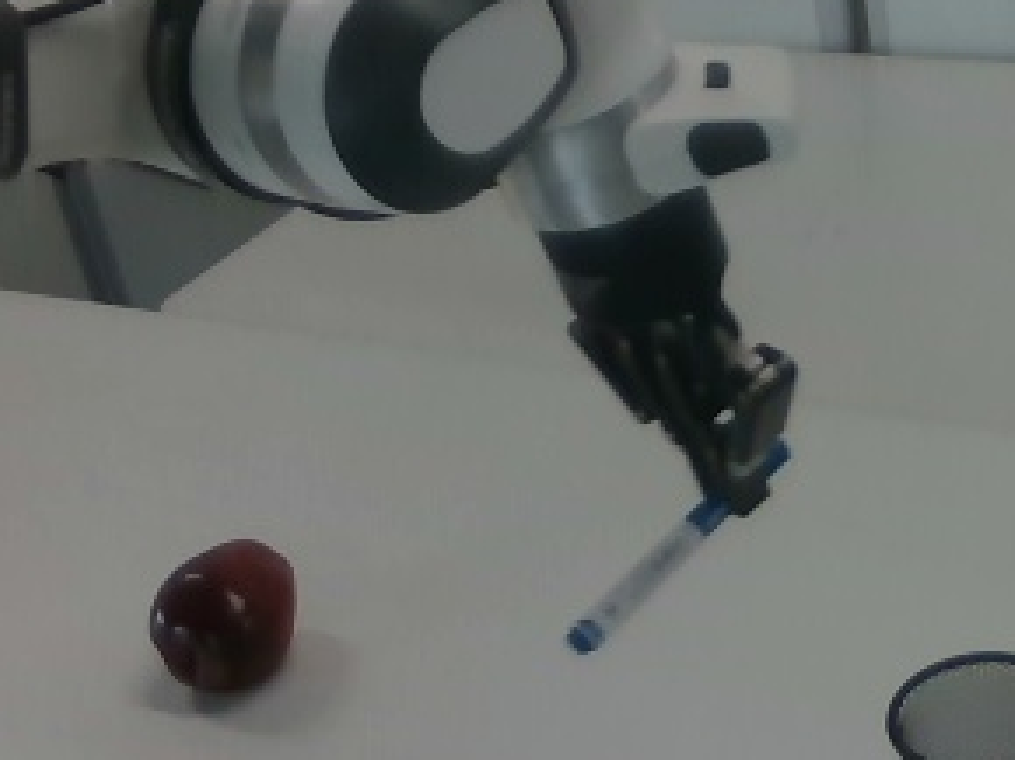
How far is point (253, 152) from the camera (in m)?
0.773
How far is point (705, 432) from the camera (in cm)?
95.5
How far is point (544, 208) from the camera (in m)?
0.859
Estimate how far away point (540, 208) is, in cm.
86.0
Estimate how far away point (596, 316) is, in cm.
90.1
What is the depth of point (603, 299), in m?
0.892
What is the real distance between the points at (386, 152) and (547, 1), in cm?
8.5
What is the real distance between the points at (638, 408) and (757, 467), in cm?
6.3
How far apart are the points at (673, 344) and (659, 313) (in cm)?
3.2
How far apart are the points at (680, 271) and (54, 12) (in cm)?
26.3
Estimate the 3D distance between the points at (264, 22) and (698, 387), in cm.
26.2
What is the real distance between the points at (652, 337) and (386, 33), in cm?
23.3
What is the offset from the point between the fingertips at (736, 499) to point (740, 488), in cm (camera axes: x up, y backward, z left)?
0.5, 2.5, -0.2
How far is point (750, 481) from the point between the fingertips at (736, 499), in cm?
3.0
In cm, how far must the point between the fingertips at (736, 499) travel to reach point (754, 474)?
3.1
